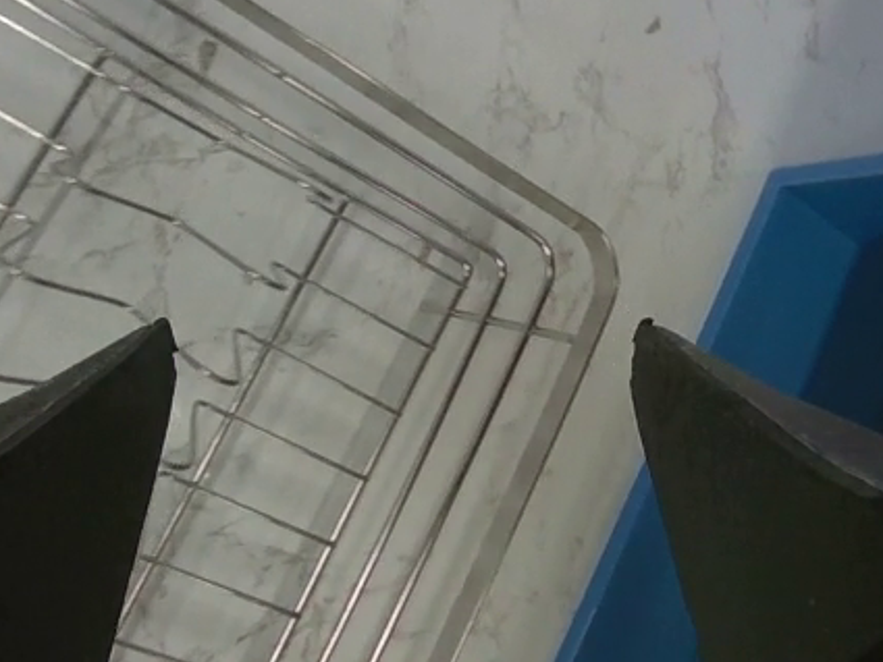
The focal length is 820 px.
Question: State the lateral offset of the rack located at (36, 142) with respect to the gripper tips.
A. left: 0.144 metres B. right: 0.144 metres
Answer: A

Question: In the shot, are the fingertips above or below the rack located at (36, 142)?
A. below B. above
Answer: A

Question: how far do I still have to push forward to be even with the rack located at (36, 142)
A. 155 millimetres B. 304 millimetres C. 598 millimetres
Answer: A

